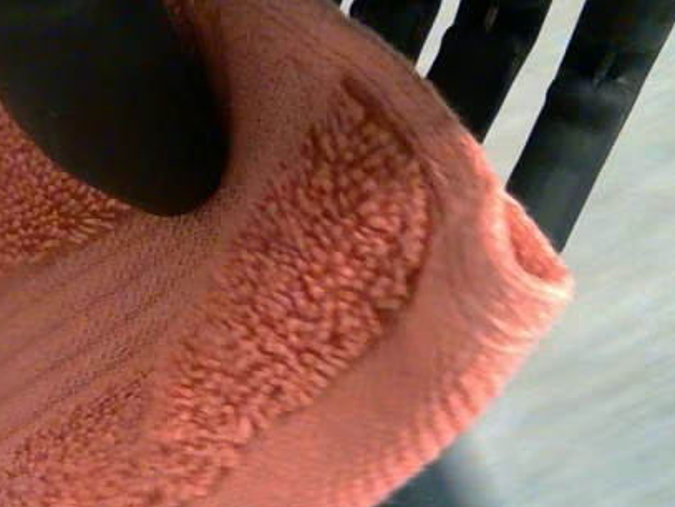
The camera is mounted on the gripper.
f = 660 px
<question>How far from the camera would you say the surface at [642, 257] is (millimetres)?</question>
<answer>556</answer>
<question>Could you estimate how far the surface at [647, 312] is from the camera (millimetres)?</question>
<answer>567</answer>
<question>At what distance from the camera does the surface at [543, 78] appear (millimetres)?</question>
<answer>545</answer>
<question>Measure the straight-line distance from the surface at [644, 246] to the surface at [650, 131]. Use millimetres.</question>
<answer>95</answer>
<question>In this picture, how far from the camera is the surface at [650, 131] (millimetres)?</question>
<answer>529</answer>
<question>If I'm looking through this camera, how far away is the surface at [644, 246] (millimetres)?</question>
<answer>553</answer>
